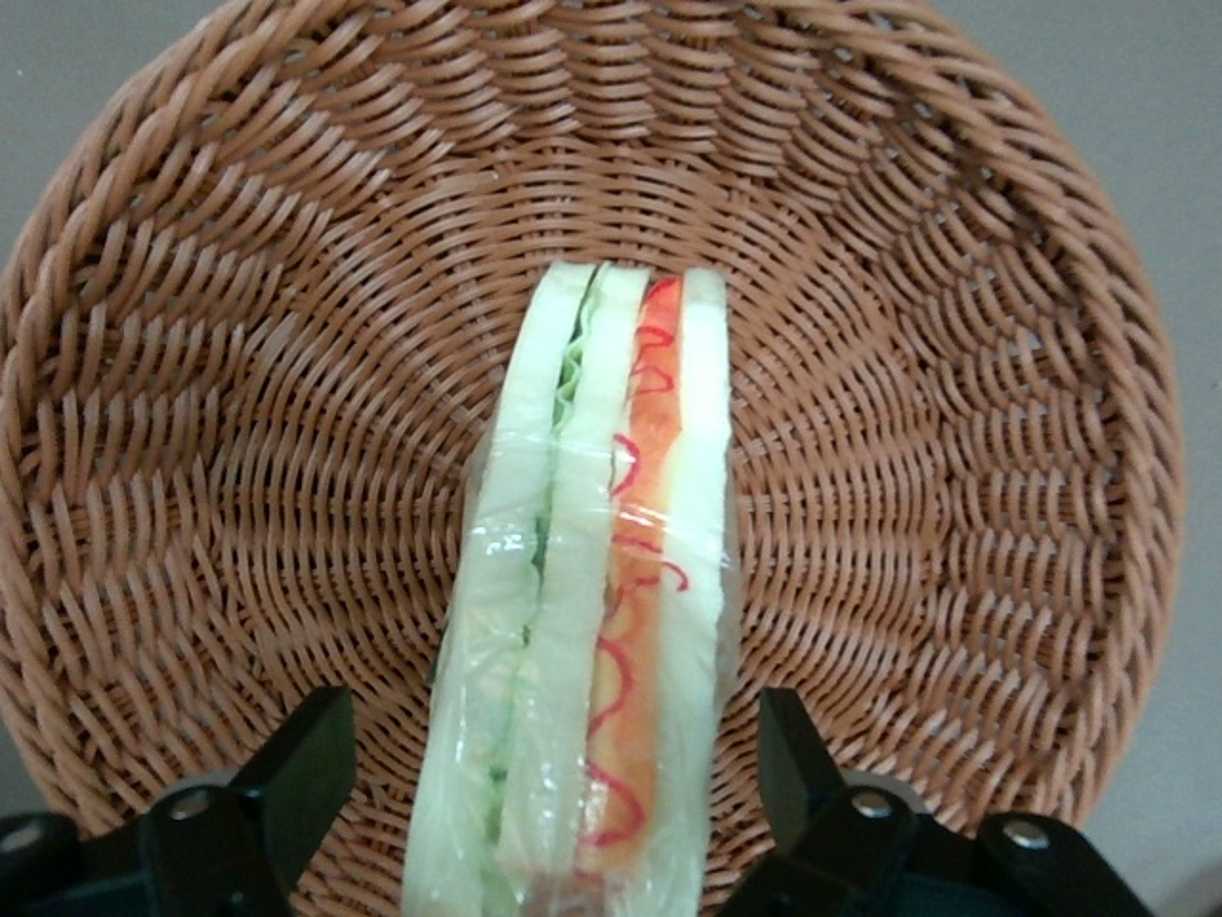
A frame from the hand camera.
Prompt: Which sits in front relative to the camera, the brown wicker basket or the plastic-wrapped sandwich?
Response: the plastic-wrapped sandwich

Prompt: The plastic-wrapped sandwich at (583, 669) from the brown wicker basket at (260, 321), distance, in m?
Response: around 0.146 m

